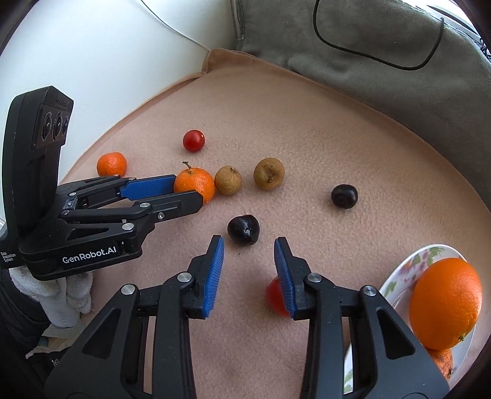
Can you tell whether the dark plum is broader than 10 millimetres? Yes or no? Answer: Yes
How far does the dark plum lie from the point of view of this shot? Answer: 138 millimetres
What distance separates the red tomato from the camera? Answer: 106 millimetres
